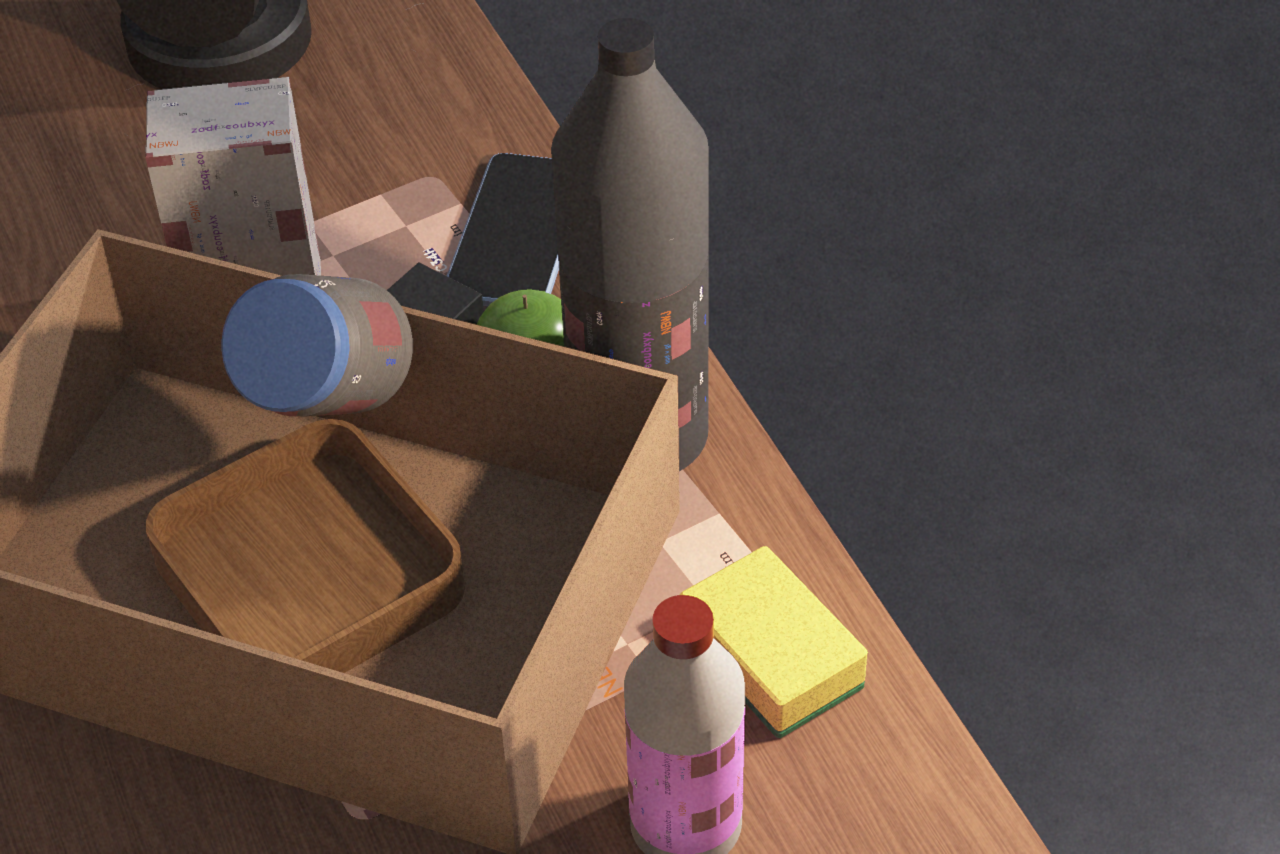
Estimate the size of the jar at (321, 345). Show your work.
Real size ≈ 11.4 cm
Opposite edges: (222, 345), (412, 345)
Size in the image = 412 - 222 = 190 px
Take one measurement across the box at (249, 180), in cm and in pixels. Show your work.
Real size ≈ 9.4 cm
Opposite edges: (155, 197), (304, 171)
Size in the image = √((304 - 155)² + (197 - 171)²) = 151 px
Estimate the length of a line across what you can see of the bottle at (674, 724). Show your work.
Real size ≈ 6.0 cm
Opposite edges: (625, 724), (743, 724)
Size in the image = 743 - 625 = 118 px
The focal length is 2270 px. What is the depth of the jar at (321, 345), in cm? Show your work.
Depth = focal length · real size / size in the image = 2270 · 11.4 / 190 = 136.2 cm
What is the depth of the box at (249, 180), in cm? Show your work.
Depth = focal length · real size / size in the image = 2270 · 9.4 / 151 = 141.3 cm
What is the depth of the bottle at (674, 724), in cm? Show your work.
Depth = focal length · real size / size in the image = 2270 · 6.0 / 118 = 115.4 cm
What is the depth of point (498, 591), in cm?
134.8
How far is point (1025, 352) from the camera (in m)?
2.597
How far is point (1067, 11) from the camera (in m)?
3.024
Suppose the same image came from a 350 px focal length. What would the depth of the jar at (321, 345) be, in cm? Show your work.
Depth = focal length · real size / size in the image = 350 · 11.4 / 190 = 21.0 cm
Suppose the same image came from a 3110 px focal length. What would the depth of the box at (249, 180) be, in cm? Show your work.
Depth = focal length · real size / size in the image = 3110 · 9.4 / 151 = 193.6 cm
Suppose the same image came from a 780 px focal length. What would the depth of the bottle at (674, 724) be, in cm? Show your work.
Depth = focal length · real size / size in the image = 780 · 6.0 / 118 = 39.7 cm
